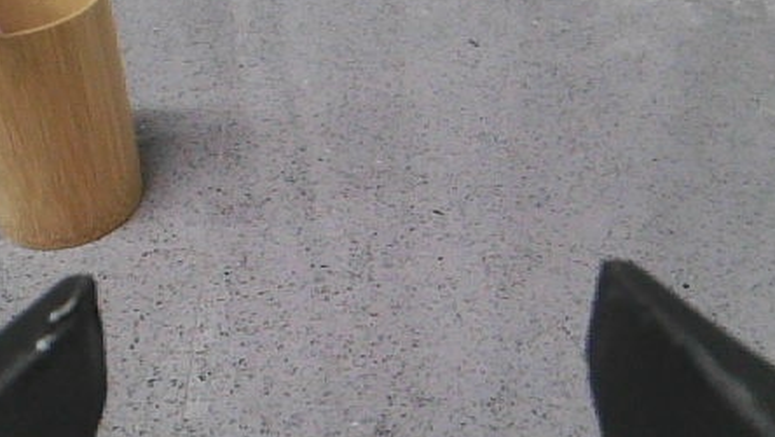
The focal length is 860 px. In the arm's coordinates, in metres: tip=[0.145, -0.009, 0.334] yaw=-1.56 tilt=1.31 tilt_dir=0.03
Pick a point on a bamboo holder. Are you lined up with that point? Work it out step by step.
Bamboo holder: at (37, 95)
Spot straight below the gripper: below the picture
Offset right in the picture ≈ -0.150 m
Offset up in the picture ≈ 0.239 m
Picture right, in the arm's axes = (cos(yaw), sin(yaw)) = (cos(-1.56), sin(-1.56)) = (0.011, -1.000)
Picture up, in the arm's axes = (-sin(yaw), cos(yaw)) = (1.000, 0.011)
Move = offset right × picture right + offset up × picture up = -0.150 × (0.011, -1.000) + 0.239 × (1.000, 0.011) = (0.237, 0.153) m
Goal = tip + move = (0.145, -0.009) + (0.237, 0.153) = (0.382, 0.144) m
Length of the move = √(0.237² + 0.153²) = 0.282 m
Lined up (within 0.02 m)? 0.282 ≥ 0.02, so no
